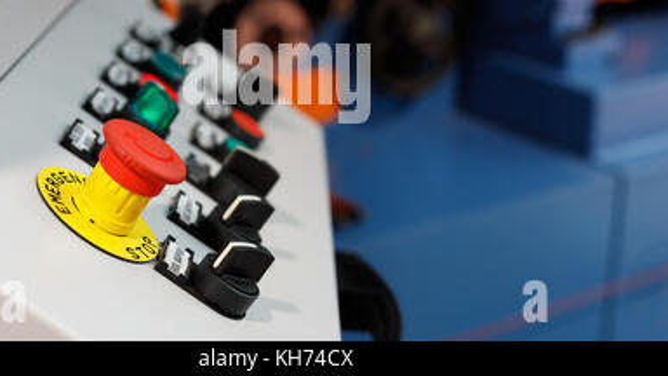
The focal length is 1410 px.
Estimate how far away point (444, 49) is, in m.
2.19
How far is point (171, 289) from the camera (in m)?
0.70
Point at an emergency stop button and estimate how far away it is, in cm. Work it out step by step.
Location: (115, 192)
Opposite edges: (80, 235), (160, 138)
Size in pixels = √((160 − 80)² + (235 − 138)²) = 126 px
Real size ≈ 6.3 cm
Distance from the camera = focal length × real size / size in pixels = 1410 × 6.3 / 126 = 70.5 cm
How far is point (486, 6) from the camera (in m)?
2.24
